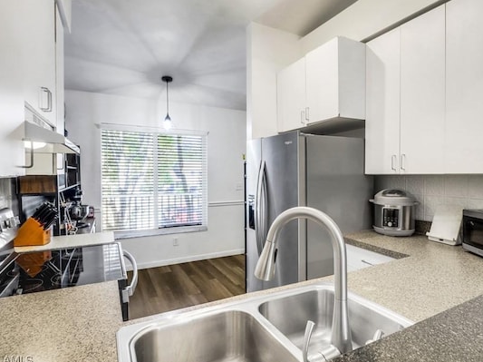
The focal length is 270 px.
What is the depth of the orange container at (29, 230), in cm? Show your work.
Endpoints: (13, 238), (50, 238)
Physical span ≈ 22.8 cm
Span in pixels = 50 − 13 = 37 px
Depth = focal length × physical span ÷ span in pixels = 270 × 22.8 ÷ 37 = 166.4 cm
